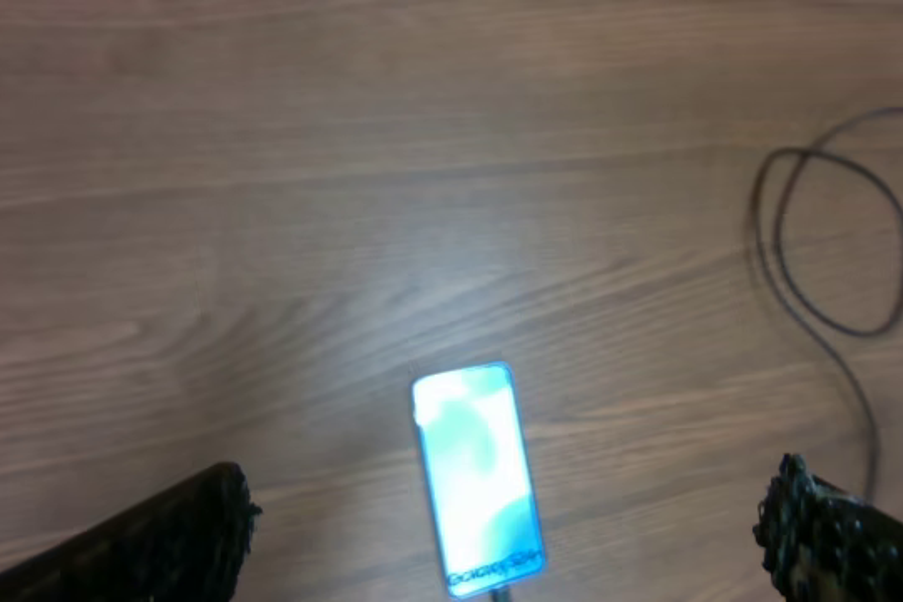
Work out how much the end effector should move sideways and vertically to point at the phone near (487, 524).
Left 0.021 meters; down 0.249 meters.
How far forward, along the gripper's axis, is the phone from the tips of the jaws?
Around 0.215 meters.
